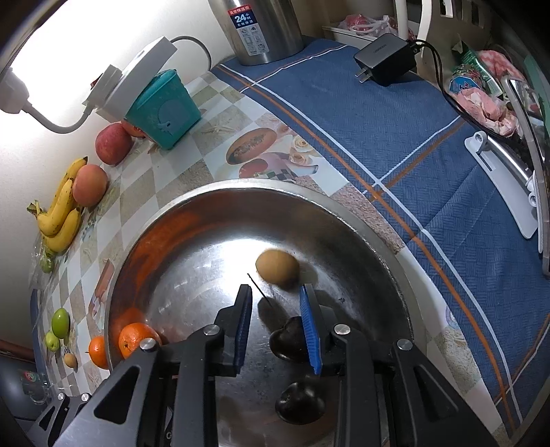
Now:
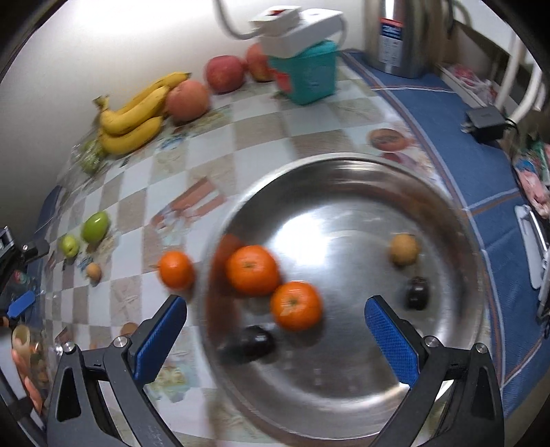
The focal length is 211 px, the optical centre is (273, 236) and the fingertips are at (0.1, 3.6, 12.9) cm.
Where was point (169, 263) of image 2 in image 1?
[94, 348]
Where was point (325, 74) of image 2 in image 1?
[175, 108]
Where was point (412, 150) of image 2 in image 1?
[284, 140]
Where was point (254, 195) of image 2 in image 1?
[119, 276]
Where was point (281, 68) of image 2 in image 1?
[133, 124]
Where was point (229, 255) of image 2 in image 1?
[118, 337]
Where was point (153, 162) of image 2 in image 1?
[80, 253]
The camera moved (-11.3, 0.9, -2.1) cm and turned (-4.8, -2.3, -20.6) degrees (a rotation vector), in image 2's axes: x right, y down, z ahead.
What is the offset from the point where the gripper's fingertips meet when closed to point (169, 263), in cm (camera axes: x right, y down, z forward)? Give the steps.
Same point in image 1: (94, 348)
Lens distortion: too large to triangulate
Depth by eye ≈ 16.2 cm
Right of the camera ≈ -8.8 cm
Down from the camera ≈ 2.3 cm
Offset = (right, down, depth) - fingertips = (-8.8, 2.3, 16.2) - (0.1, 3.6, 12.9) = (-8.9, -1.3, 3.3) cm
Would closing now pinch that exact spot? no
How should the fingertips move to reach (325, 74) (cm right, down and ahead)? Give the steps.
Same point in image 1: (175, 108)
Lens distortion: too large to triangulate
Depth by eye ≈ 20.7 cm
Right of the camera ≈ 6.6 cm
Down from the camera ≈ -20.8 cm
Offset = (right, down, depth) - fingertips = (6.6, -20.8, 20.7) - (0.1, 3.6, 12.9) = (6.5, -24.4, 7.8) cm
Would closing now pinch that exact spot? no
